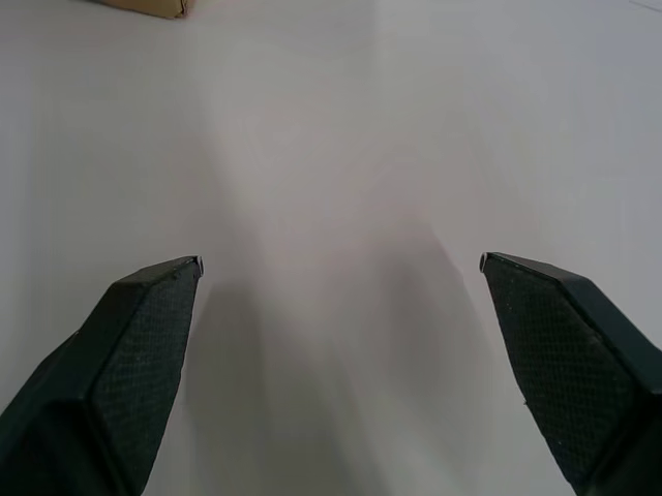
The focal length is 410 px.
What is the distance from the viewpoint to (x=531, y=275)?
79 mm

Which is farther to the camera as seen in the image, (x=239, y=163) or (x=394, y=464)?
(x=239, y=163)

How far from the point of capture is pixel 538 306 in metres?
0.076

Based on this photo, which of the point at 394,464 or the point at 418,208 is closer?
the point at 394,464

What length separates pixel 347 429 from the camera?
10.2 centimetres

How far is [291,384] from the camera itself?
10.4 centimetres

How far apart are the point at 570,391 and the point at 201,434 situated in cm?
7.8

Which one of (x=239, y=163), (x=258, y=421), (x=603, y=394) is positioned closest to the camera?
(x=603, y=394)

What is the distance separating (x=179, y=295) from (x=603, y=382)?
78mm

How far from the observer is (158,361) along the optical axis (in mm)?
75

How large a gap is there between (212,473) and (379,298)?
61 millimetres

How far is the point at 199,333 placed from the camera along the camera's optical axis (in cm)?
10.8

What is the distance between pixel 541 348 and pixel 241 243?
0.083 m

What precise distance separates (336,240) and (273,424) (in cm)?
5.6

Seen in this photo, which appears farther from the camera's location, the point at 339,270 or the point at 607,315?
the point at 339,270

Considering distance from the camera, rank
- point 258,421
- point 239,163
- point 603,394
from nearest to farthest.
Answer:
point 603,394 → point 258,421 → point 239,163

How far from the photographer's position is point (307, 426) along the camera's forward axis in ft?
0.329

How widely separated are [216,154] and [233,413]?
84mm

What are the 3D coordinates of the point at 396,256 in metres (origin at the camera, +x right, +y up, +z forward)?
(0.022, -0.003, 0.127)

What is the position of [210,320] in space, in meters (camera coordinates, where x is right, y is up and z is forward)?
(-0.031, -0.020, 0.110)

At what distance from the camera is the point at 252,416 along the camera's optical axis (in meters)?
0.100

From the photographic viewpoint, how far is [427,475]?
0.327 feet

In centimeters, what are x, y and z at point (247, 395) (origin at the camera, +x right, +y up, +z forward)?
(-1.9, -3.7, 10.2)
